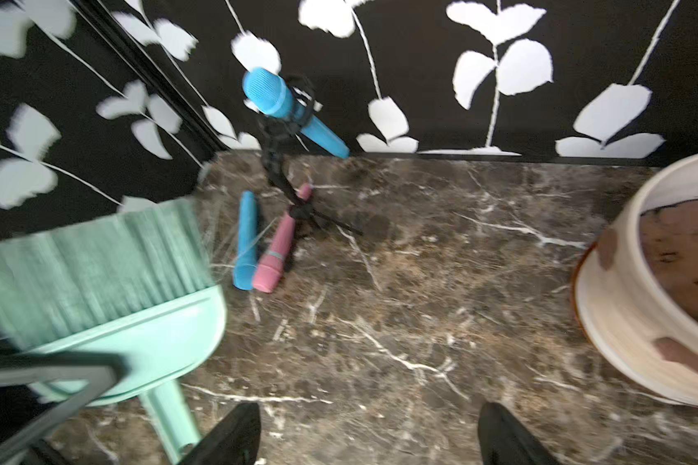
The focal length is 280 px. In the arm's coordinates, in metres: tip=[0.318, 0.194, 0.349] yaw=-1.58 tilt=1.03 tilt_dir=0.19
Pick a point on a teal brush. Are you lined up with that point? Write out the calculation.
Teal brush: pixel (103, 286)
Going straight down, the gripper lands at: (446, 427)
Error right in the image ≈ -0.179 m
Error up in the image ≈ 0.067 m
Image right, in the arm's axes = (cos(yaw), sin(yaw)) = (cos(-1.58), sin(-1.58)) = (-0.009, -1.000)
Image up, in the arm's axes = (-sin(yaw), cos(yaw)) = (1.000, -0.009)
Move = error right × image right + error up × image up = -0.179 × (-0.009, -1.000) + 0.067 × (1.000, -0.009) = (0.069, 0.178) m
Goal = tip + move = (0.318, 0.194) + (0.069, 0.178) = (0.387, 0.372) m
Distance to move = √(0.069² + 0.178²) = 0.191 m
Lined up (within 0.02 m)? 0.191 ≥ 0.02, so no
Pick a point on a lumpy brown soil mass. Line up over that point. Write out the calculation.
Lumpy brown soil mass: pixel (681, 227)
Going straight down, the gripper lands at: (446, 427)
Error right in the image ≈ 0.272 m
Error up in the image ≈ 0.170 m
Image right, in the arm's axes = (cos(yaw), sin(yaw)) = (cos(-1.58), sin(-1.58)) = (-0.009, -1.000)
Image up, in the arm's axes = (-sin(yaw), cos(yaw)) = (1.000, -0.009)
Move = error right × image right + error up × image up = 0.272 × (-0.009, -1.000) + 0.170 × (1.000, -0.009) = (0.168, -0.274) m
Goal = tip + move = (0.318, 0.194) + (0.168, -0.274) = (0.486, -0.080) m
Distance to move = √(0.168² + (-0.274)²) = 0.321 m
Lined up before the move (within 0.02 m)? 0.321 ≥ 0.02, so no
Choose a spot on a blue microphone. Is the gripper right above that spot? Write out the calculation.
Blue microphone: pixel (266, 88)
Going straight down, the gripper lands at: (446, 427)
Error right in the image ≈ -0.156 m
Error up in the image ≈ 0.347 m
Image right, in the arm's axes = (cos(yaw), sin(yaw)) = (cos(-1.58), sin(-1.58)) = (-0.009, -1.000)
Image up, in the arm's axes = (-sin(yaw), cos(yaw)) = (1.000, -0.009)
Move = error right × image right + error up × image up = -0.156 × (-0.009, -1.000) + 0.347 × (1.000, -0.009) = (0.348, 0.153) m
Goal = tip + move = (0.318, 0.194) + (0.348, 0.153) = (0.666, 0.347) m
Distance to move = √(0.348² + 0.153²) = 0.380 m
Lined up (within 0.02 m)? 0.380 ≥ 0.02, so no
